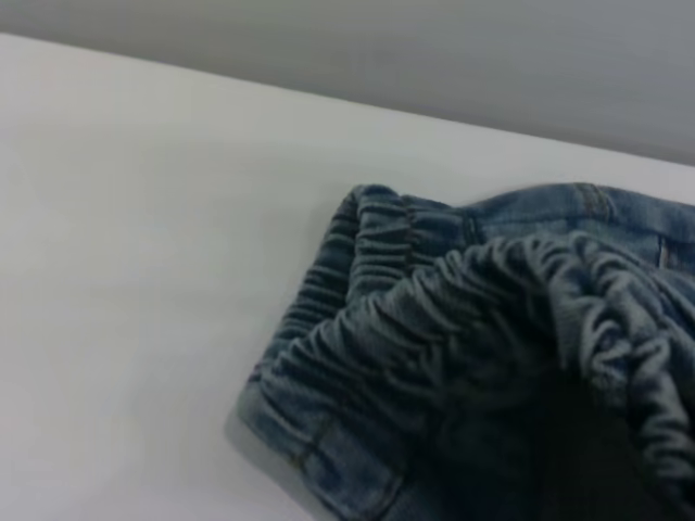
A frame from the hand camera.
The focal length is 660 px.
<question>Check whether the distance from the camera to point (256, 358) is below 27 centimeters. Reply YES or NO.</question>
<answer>YES.</answer>
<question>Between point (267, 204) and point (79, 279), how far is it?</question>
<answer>Somewhere around 6.2 centimeters.</answer>
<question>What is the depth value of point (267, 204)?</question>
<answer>About 21.7 centimeters from the camera.</answer>
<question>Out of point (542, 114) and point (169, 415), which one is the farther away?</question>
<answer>Point (542, 114) is farther.</answer>
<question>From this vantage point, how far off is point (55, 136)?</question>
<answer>21.1 centimeters, roughly.</answer>
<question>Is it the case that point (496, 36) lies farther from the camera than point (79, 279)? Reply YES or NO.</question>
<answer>YES.</answer>
